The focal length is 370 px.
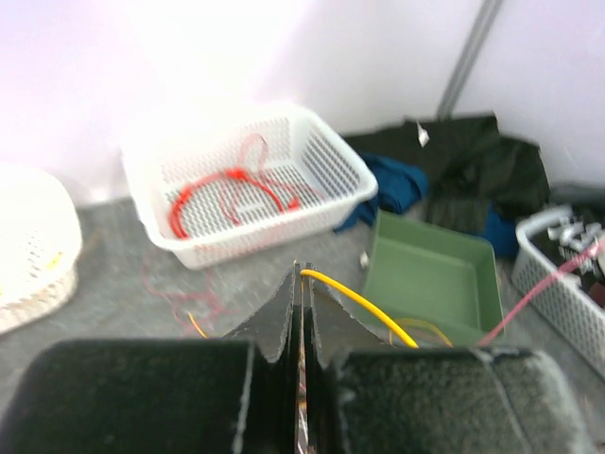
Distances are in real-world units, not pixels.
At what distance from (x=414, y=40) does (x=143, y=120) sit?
54.0 centimetres

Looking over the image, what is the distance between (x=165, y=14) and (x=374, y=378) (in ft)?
1.973

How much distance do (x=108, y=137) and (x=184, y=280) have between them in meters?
0.264

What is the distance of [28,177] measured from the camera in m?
0.533

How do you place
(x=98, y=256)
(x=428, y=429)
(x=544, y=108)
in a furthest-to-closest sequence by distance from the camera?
(x=544, y=108), (x=98, y=256), (x=428, y=429)

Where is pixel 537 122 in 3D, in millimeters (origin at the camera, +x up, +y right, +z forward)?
(213, 462, 738)

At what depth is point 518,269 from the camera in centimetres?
59.7

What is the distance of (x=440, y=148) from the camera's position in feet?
2.370

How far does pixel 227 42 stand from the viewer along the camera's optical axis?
22.50 inches

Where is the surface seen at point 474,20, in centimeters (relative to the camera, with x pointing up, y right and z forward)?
(43.7, 34.9, 77.0)

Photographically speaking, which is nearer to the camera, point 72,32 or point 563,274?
point 72,32

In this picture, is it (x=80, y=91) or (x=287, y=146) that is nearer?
(x=80, y=91)

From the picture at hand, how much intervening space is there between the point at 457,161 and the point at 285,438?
72.9 centimetres

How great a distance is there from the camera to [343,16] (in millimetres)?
631

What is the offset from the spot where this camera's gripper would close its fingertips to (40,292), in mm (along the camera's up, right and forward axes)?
(-57, -312, 280)

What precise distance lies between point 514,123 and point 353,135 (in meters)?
0.343

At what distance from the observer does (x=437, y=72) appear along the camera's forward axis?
82.9cm

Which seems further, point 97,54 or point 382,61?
point 382,61

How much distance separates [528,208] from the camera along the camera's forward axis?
65.7 centimetres

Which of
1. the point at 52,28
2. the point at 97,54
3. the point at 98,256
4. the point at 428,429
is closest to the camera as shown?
the point at 428,429

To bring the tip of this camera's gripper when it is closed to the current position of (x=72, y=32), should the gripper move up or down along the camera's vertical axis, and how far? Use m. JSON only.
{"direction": "up", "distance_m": 0.271}

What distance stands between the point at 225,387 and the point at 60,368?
0.049 feet

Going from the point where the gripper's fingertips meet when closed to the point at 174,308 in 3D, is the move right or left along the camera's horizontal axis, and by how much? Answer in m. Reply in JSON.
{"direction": "left", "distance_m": 0.183}

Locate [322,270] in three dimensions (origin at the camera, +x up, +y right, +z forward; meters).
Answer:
(-0.067, 0.024, 0.597)

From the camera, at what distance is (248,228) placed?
49.0cm

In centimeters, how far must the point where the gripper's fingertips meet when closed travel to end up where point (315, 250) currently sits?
47.5

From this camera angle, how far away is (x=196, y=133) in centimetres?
64.2
